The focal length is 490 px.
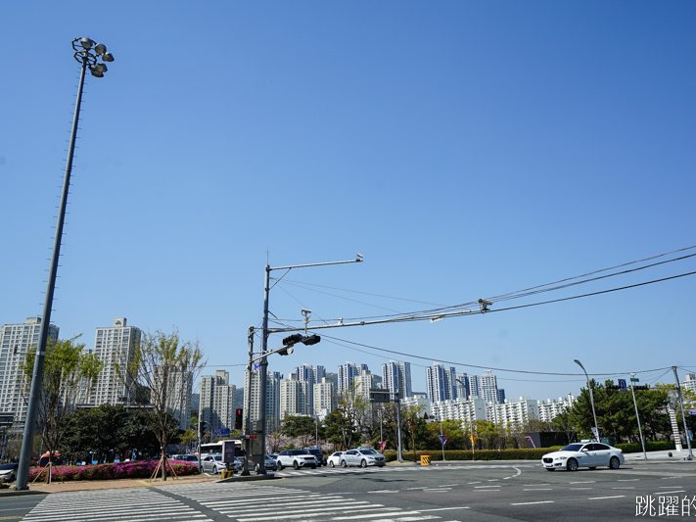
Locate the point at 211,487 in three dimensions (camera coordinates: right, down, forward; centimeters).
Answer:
(-596, 995, 2183)

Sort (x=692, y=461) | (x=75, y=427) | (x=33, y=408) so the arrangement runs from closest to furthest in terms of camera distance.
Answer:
(x=33, y=408) → (x=692, y=461) → (x=75, y=427)

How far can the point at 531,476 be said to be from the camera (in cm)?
2274

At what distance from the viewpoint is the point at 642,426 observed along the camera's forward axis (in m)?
63.1

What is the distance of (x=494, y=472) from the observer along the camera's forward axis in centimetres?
2666

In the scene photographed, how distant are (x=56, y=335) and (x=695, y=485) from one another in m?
74.5

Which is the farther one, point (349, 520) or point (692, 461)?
point (692, 461)

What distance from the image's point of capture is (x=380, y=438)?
65773mm

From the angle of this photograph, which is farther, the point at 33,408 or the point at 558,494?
the point at 33,408

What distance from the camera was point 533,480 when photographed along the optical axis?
2026cm

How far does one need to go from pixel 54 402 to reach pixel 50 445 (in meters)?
2.48

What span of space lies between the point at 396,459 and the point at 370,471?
2051 cm

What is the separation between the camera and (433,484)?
1992cm

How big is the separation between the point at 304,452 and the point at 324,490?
24570mm

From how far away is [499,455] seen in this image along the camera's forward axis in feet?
162

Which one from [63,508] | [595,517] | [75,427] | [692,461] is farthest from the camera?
[75,427]

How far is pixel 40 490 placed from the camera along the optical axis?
74.2 feet

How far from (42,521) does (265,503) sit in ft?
17.3

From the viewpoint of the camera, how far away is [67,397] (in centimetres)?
3084

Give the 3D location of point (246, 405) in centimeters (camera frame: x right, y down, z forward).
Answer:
(-517, 740, 2526)

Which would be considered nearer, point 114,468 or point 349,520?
point 349,520

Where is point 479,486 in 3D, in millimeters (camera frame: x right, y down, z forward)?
(4896, 8403, 18275)

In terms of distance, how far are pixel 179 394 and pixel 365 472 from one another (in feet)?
40.9
